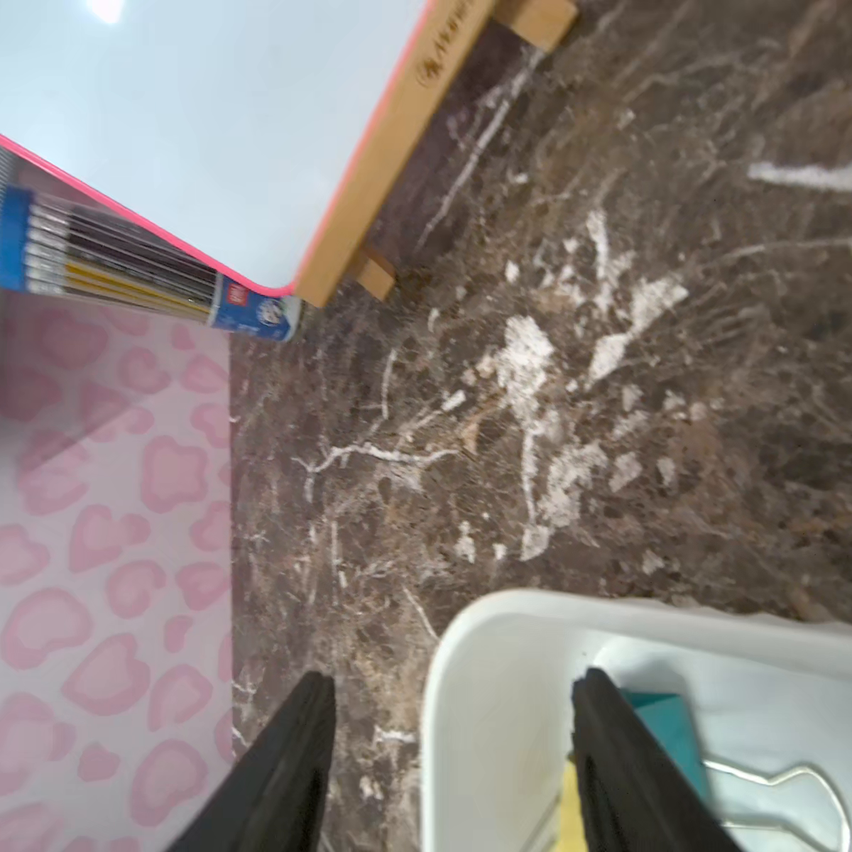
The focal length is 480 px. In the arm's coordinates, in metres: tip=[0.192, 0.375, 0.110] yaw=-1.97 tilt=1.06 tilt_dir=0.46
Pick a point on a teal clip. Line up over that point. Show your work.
Teal clip: at (662, 712)
Going straight down, the gripper lands at: (693, 628)
Offset right in the picture ≈ -0.004 m
Offset up in the picture ≈ -0.022 m
Picture right, in the arm's axes = (cos(yaw), sin(yaw)) = (cos(-1.97), sin(-1.97)) = (-0.389, -0.921)
Picture up, in the arm's axes = (-sin(yaw), cos(yaw)) = (0.921, -0.389)
Move = offset right * picture right + offset up * picture up = -0.004 * (-0.389, -0.921) + (-0.022) * (0.921, -0.389) = (-0.019, 0.012) m
Goal = tip + move = (0.192, 0.375) + (-0.019, 0.012) = (0.173, 0.387) m
Distance to move = sqrt((-0.019)^2 + 0.012^2) = 0.022 m
Lined up before the move (within 0.02 m)? 0.022 >= 0.02, so no
